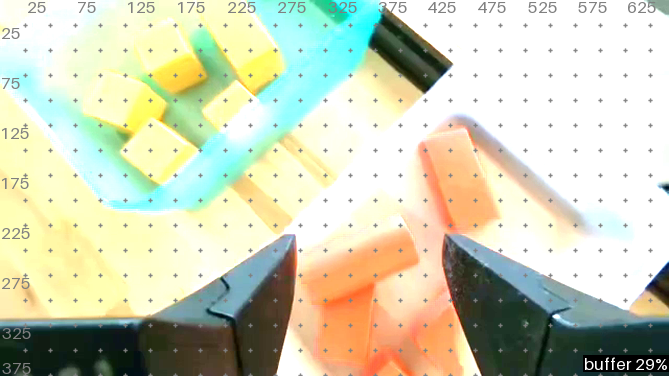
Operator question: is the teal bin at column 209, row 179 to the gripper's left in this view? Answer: yes
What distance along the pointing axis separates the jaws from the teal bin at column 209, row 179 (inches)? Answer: 3.4in
